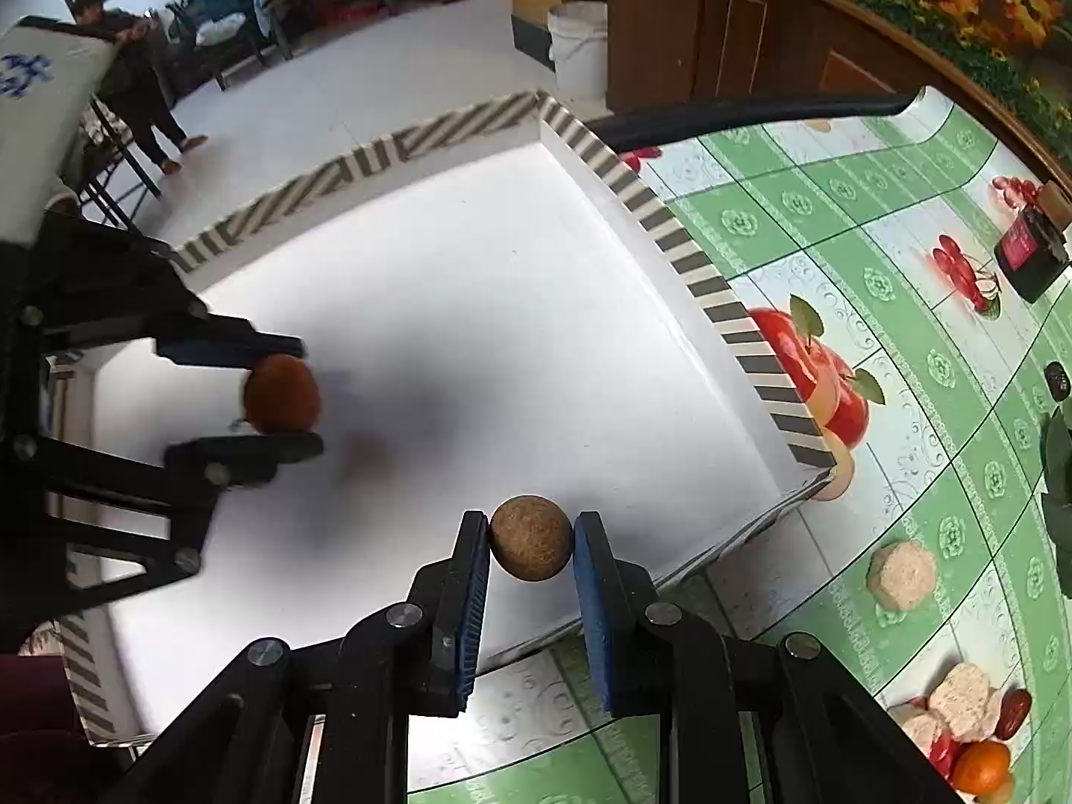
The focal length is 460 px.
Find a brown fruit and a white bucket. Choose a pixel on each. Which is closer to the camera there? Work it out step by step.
Brown fruit: pixel (528, 528), depth ≈ 11.3 cm
White bucket: pixel (578, 30), depth ≈ 122.6 cm
Depths: 11.3 < 122.6
Closer to the camera: brown fruit
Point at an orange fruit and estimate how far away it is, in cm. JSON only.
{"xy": [280, 394], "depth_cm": 14.5}
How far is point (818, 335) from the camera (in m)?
0.182
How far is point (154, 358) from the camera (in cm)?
20.4
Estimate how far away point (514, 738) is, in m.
0.132
